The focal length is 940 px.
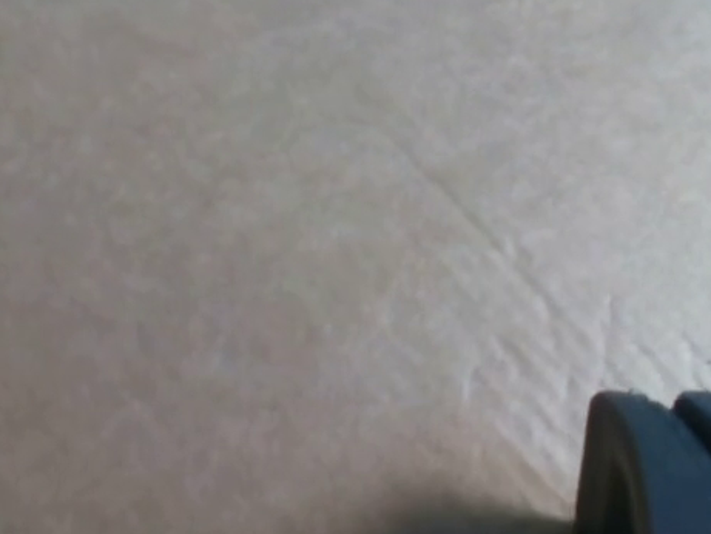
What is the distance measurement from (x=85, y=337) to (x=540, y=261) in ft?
0.235

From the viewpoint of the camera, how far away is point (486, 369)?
135 millimetres

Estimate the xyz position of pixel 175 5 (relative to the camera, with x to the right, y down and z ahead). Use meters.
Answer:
(-0.030, -0.043, 0.152)

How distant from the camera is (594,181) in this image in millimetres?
163

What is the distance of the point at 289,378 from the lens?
0.404ft

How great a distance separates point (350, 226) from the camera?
0.140 meters

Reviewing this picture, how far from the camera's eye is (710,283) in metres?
0.159

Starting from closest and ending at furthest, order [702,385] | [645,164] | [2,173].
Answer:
[2,173] → [702,385] → [645,164]

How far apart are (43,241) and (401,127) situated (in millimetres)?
62

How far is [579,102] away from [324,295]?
2.75 inches

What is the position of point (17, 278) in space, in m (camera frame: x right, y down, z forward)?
(-0.043, 0.001, 0.118)

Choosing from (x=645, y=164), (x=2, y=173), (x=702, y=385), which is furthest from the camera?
(x=645, y=164)

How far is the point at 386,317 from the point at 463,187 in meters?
0.030

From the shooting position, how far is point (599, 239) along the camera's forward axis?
0.156 metres

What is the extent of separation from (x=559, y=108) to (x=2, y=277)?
101 millimetres

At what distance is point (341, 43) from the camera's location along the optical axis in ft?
0.527

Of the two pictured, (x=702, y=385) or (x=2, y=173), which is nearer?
(x=2, y=173)

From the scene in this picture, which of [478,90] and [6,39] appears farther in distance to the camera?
[478,90]

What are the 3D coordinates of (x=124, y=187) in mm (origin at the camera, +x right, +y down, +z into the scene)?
(-33, -11, 130)

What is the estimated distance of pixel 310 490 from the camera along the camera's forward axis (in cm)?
11.6

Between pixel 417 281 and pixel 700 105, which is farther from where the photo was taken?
pixel 700 105

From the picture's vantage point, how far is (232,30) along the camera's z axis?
0.154 m
